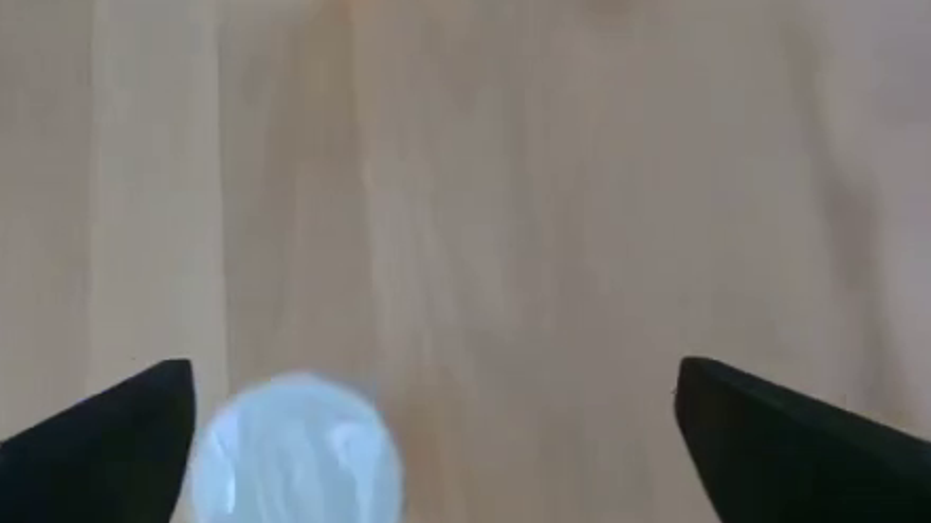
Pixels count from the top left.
Input: Give the straight-line distance between the white cap located at (x=295, y=475) and the tool tip.
Output: about 4.8cm
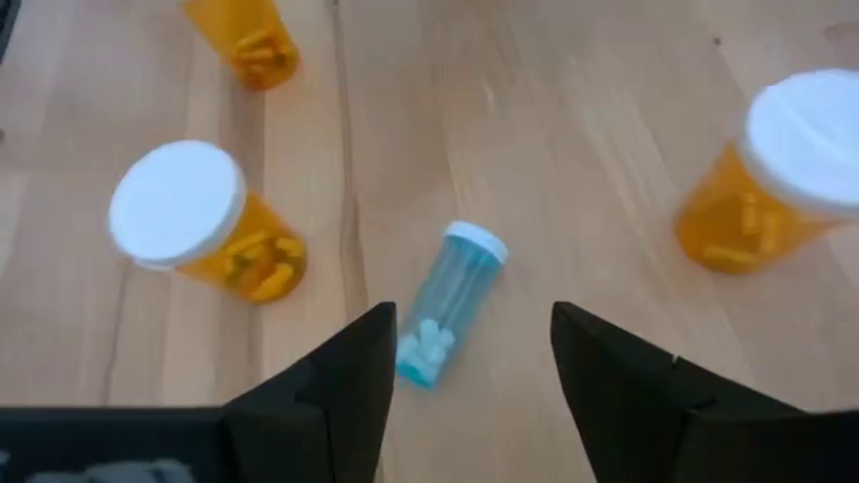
Input: Give the straight-line distance between the blue bottle located at (x=473, y=255) and the tool tip.
Output: about 5.7cm
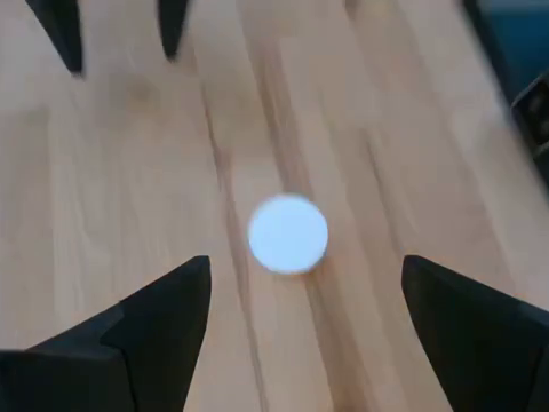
Input: Give the straight-line distance between the white cap located at (x=288, y=228) and the tool tip.
Output: about 10.2cm
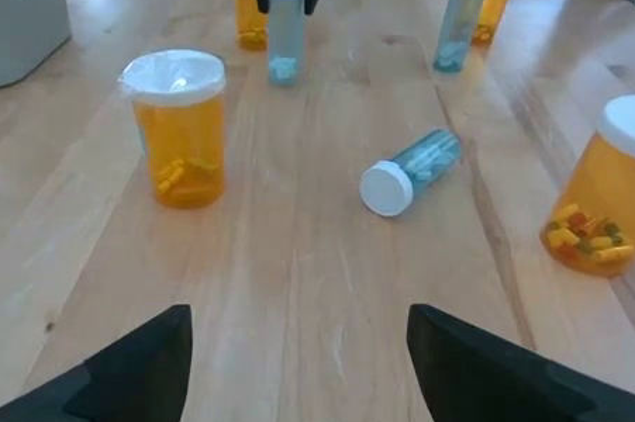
Input: Give the straight-line distance between the white cap located at (x=387, y=189) and the tool tip.
Output: about 13.1cm
